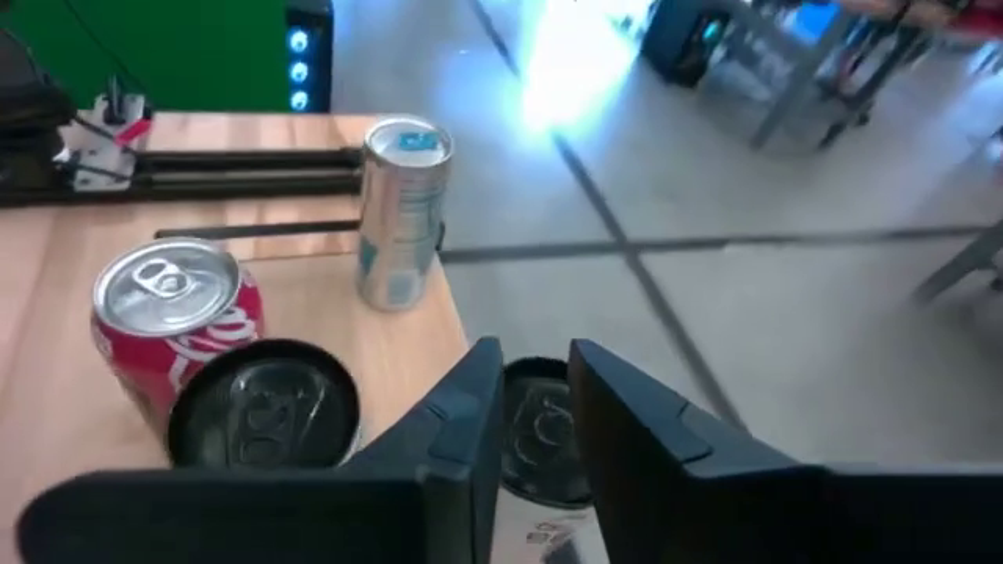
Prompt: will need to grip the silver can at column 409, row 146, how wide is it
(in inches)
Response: 1.9

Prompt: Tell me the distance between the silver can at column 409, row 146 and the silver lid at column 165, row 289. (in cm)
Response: 14.8

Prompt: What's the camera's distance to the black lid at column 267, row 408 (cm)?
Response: 15.2

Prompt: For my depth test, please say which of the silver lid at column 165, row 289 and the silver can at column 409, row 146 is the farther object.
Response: silver can

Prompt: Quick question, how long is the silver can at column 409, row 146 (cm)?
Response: 13.5

